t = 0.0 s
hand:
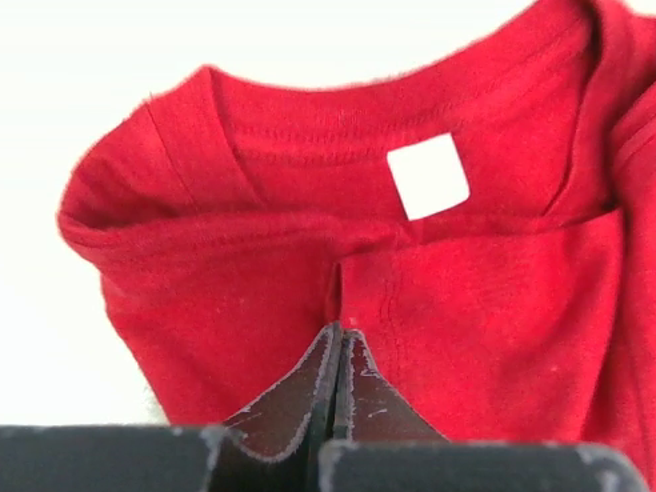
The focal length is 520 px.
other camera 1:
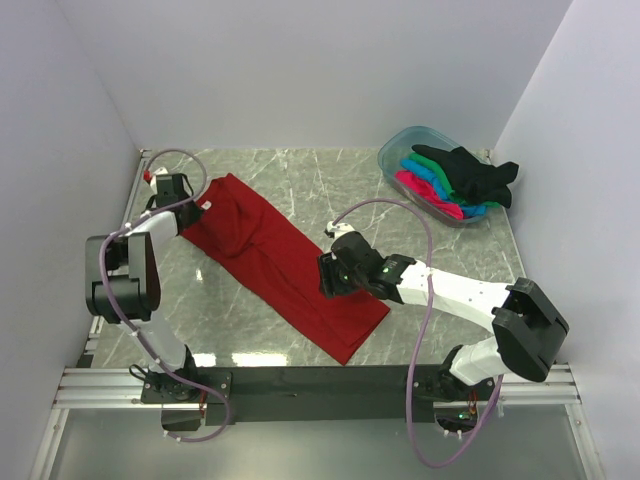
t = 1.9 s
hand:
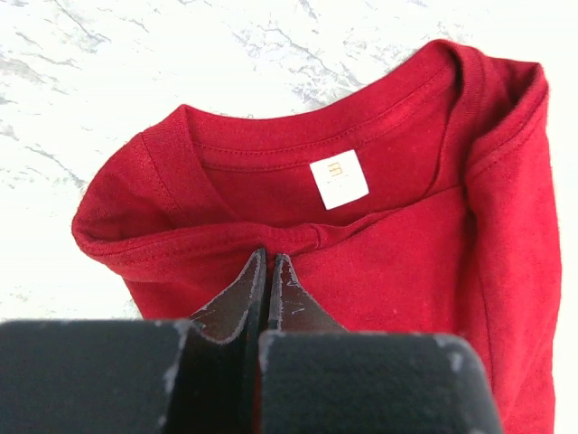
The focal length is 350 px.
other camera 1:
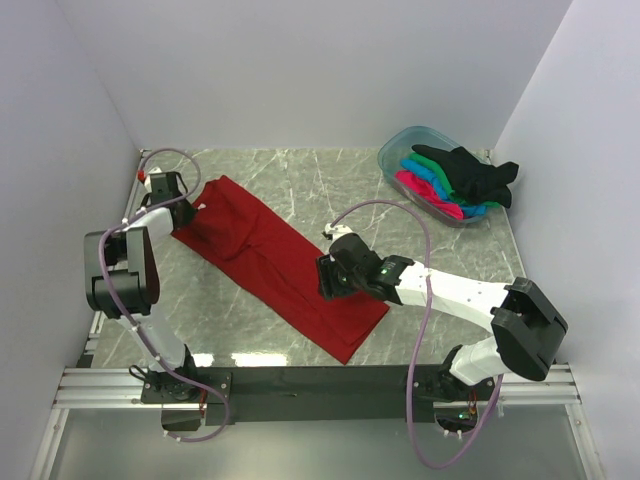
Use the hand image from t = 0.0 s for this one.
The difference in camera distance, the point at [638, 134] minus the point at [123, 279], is 3.4 cm.
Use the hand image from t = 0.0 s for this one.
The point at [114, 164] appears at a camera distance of 16.9 cm.
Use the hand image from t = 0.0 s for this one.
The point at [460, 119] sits 20.1 cm from the camera.
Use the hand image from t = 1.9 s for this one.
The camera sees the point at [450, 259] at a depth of 19.1 cm.
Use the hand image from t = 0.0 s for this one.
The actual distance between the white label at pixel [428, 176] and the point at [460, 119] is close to 2.5 cm.
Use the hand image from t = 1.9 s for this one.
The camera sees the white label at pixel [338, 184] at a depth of 17.6 cm.
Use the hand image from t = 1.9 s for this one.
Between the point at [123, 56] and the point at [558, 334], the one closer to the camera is the point at [123, 56].
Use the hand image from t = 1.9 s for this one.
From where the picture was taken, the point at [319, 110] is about 17.5 cm away.
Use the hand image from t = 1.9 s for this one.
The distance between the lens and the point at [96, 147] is 15.9 cm.
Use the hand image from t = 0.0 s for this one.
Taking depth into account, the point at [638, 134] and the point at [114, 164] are 18.7 cm apart.
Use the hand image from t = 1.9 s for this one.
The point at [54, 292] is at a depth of 16.3 cm.
